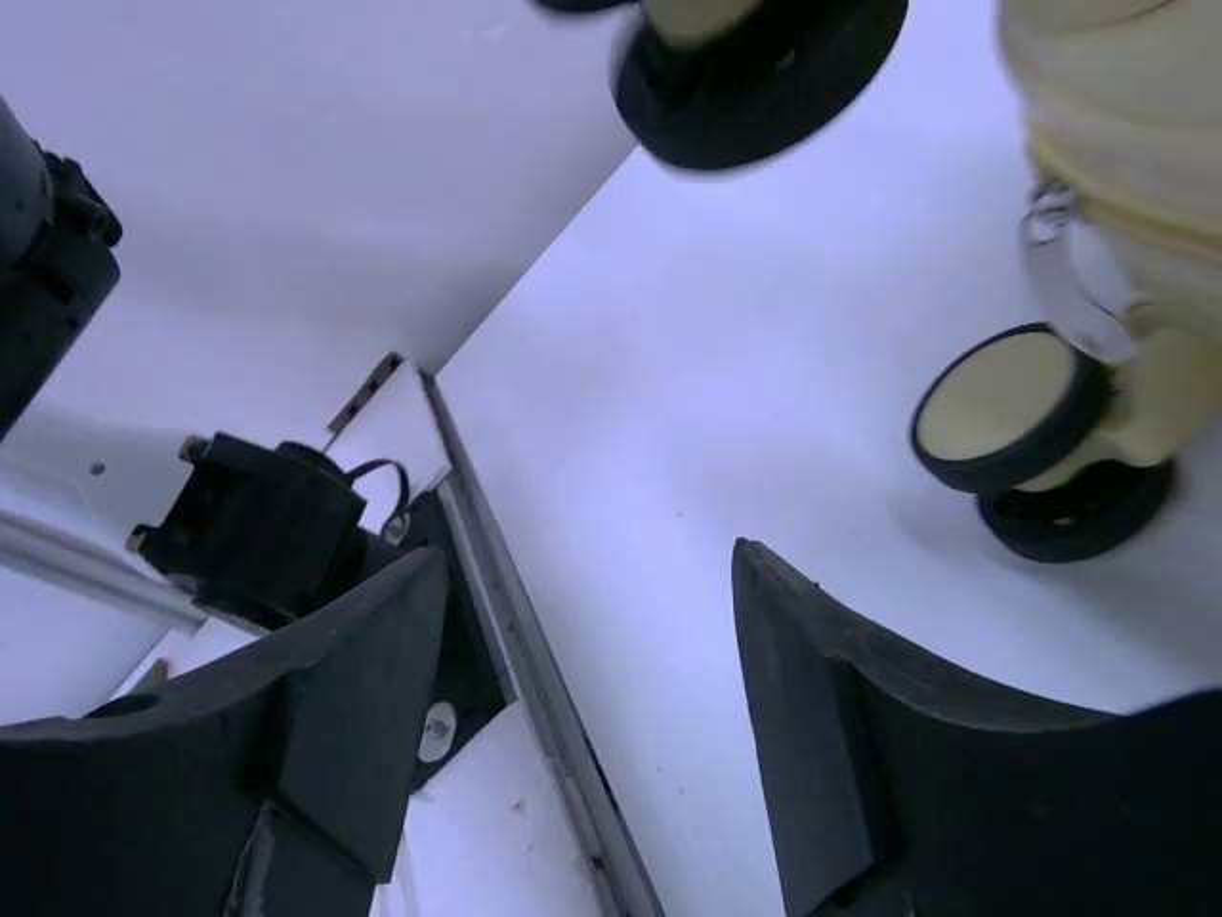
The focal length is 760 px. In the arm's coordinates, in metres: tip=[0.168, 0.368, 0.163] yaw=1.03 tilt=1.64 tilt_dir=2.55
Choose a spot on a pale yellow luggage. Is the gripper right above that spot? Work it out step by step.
Pale yellow luggage: at (1127, 115)
Going straight down, the gripper lands at: (890, 774)
Offset right in the picture: about 0.124 m
Offset up in the picture: about 0.069 m
Picture right, in the arm's axes = (cos(yaw), sin(yaw)) = (cos(1.03), sin(1.03)) = (0.515, 0.857)
Picture up, in the arm's axes = (-sin(yaw), cos(yaw)) = (-0.857, 0.515)
Move = offset right * picture right + offset up * picture up = 0.124 * (0.515, 0.857) + 0.069 * (-0.857, 0.515) = (0.005, 0.142) m
New position = tip + move = (0.168, 0.368) + (0.005, 0.142) = (0.173, 0.510) m
Length of the move = sqrt(0.005^2 + 0.142^2) = 0.142 m
Lined up (within 0.02 m)? 0.142 >= 0.02, so no
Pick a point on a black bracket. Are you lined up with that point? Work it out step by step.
Black bracket: at (268, 526)
Going straight down, the gripper lands at: (890, 774)
Offset right in the picture: about -0.199 m
Offset up in the picture: about 0.123 m
Picture right, in the arm's axes = (cos(yaw), sin(yaw)) = (cos(1.03), sin(1.03)) = (0.515, 0.857)
Picture up, in the arm's axes = (-sin(yaw), cos(yaw)) = (-0.857, 0.515)
Move = offset right * picture right + offset up * picture up = -0.199 * (0.515, 0.857) + 0.123 * (-0.857, 0.515) = (-0.208, -0.107) m
New position = tip + move = (0.168, 0.368) + (-0.208, -0.107) = (-0.040, 0.261) m
Length of the move = sqrt((-0.208)^2 + (-0.107)^2) = 0.234 m
Lined up (within 0.02 m)? 0.234 >= 0.02, so no
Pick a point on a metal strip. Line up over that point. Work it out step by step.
Metal strip: at (516, 631)
Going straight down, the gripper lands at: (890, 774)
Offset right in the picture: about -0.170 m
Offset up in the picture: about 0.120 m
Picture right, in the arm's axes = (cos(yaw), sin(yaw)) = (cos(1.03), sin(1.03)) = (0.515, 0.857)
Picture up, in the arm's axes = (-sin(yaw), cos(yaw)) = (-0.857, 0.515)
Move = offset right * picture right + offset up * picture up = -0.170 * (0.515, 0.857) + 0.120 * (-0.857, 0.515) = (-0.190, -0.084) m
New position = tip + move = (0.168, 0.368) + (-0.190, -0.084) = (-0.022, 0.284) m
Length of the move = sqrt((-0.190)^2 + (-0.084)^2) = 0.208 m
Lined up before moving (within 0.02 m)? 0.208 >= 0.02, so no
